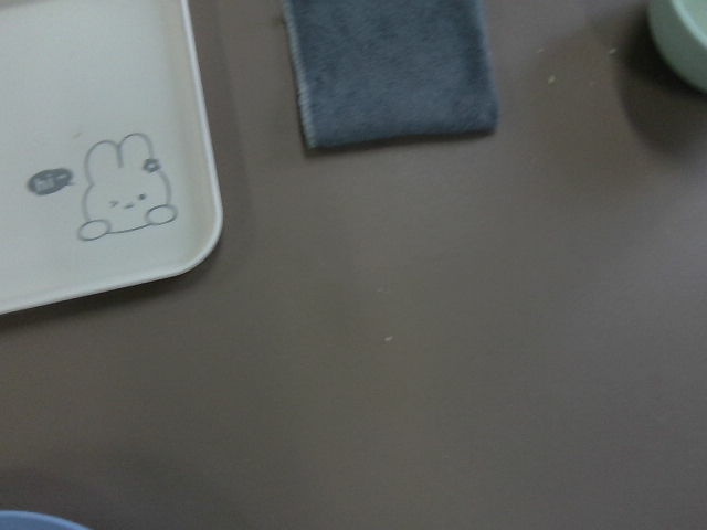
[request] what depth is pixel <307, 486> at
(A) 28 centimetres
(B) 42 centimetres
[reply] A
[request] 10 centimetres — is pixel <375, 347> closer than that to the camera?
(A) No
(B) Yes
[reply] A
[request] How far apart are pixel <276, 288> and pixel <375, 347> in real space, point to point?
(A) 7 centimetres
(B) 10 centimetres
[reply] A
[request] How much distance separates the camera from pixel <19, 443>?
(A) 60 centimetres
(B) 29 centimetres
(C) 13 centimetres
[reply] B
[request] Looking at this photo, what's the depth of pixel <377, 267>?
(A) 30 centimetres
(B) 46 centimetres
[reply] A
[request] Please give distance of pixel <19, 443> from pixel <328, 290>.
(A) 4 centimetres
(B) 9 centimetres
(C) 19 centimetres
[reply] C
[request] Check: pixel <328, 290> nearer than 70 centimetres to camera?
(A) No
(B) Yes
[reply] B
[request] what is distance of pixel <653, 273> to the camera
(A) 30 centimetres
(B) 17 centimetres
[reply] A
